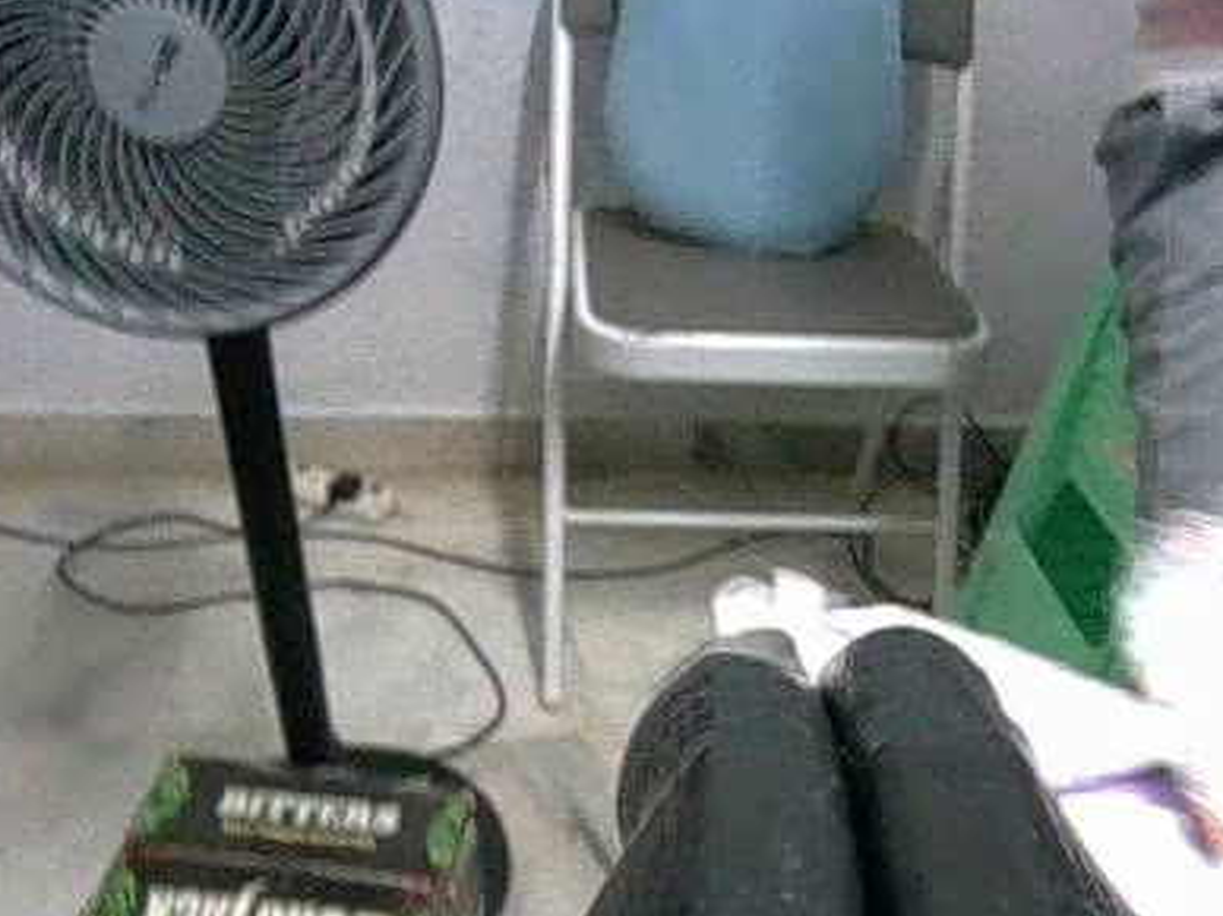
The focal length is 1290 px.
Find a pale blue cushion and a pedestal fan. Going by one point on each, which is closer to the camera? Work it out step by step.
Pale blue cushion: pixel (788, 71), depth ≈ 117.4 cm
Pedestal fan: pixel (150, 71), depth ≈ 61.2 cm
Depths: 61.2 < 117.4
Closer to the camera: pedestal fan
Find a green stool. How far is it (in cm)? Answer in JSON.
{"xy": [1063, 522], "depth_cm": 100.1}
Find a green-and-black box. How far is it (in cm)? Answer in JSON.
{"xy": [320, 898], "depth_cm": 88.3}
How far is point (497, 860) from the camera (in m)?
1.084
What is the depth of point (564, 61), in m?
1.192
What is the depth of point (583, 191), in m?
1.285
